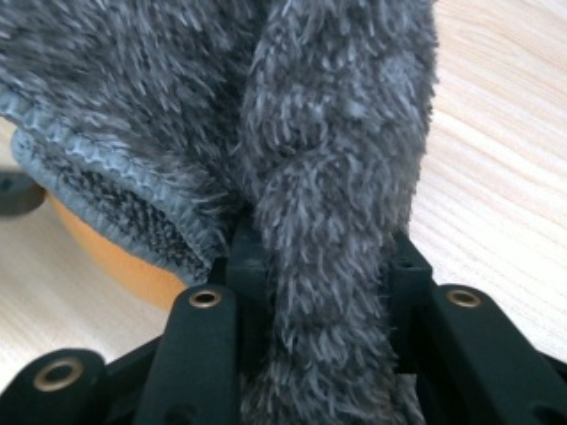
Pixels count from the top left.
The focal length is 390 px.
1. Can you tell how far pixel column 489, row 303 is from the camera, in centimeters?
Roughly 7 cm.
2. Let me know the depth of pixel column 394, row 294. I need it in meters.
About 0.08 m.
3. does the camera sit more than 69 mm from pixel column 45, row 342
yes
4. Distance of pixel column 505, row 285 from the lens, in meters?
Around 0.18 m.
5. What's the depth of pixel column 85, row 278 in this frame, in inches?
It's about 7 in away.
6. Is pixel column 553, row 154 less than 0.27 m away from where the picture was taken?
yes
